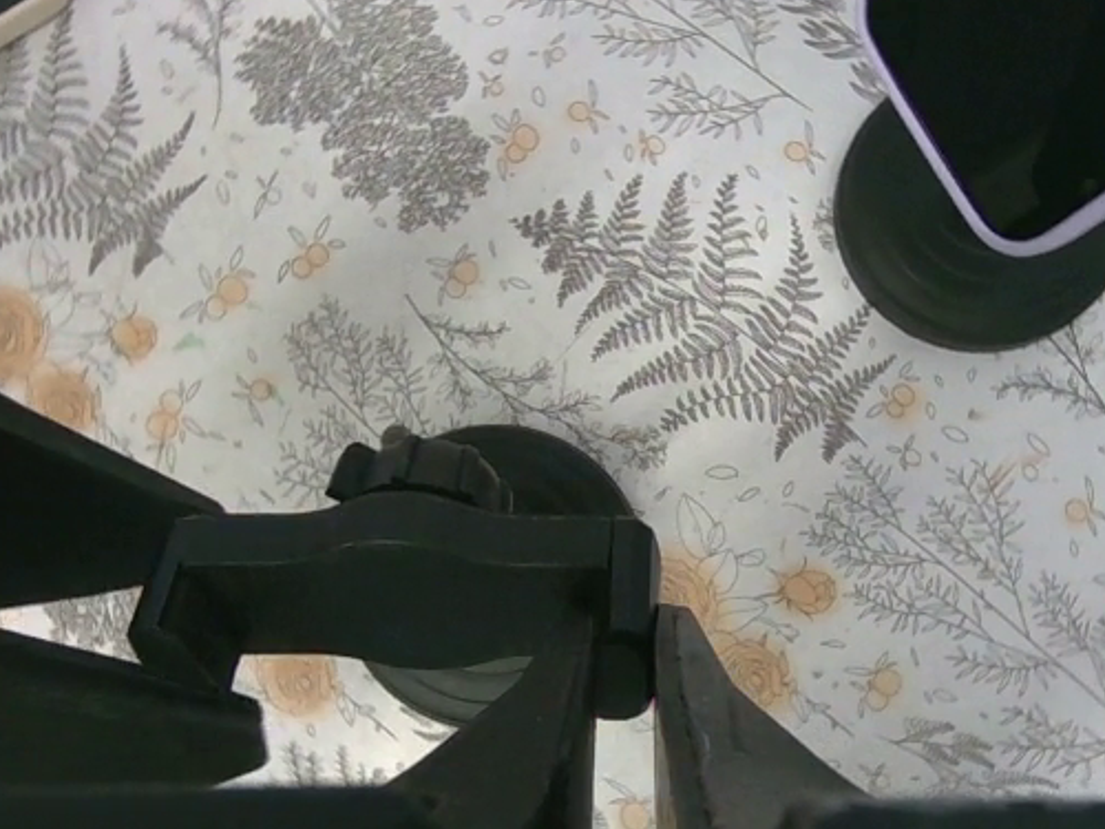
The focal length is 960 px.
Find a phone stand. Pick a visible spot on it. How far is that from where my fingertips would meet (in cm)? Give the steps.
Where the fingertips would meet: at (629, 626), depth ≈ 14.9 cm
Phone stand: at (966, 297), depth ≈ 35.6 cm
Ahead = object depth - fingertip depth = 35.6 - 14.9 = 20.7 cm
Right of the fingertips ≈ 12.5 cm
Down from the fingertips ≈ -9.7 cm
Straight-line distance = √(ahead² + right² + down²) = √(20.7² + 12.5² + (-9.7)²) = 26.1 cm
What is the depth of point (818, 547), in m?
0.364
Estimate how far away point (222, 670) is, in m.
0.154
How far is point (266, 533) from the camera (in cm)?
15.2
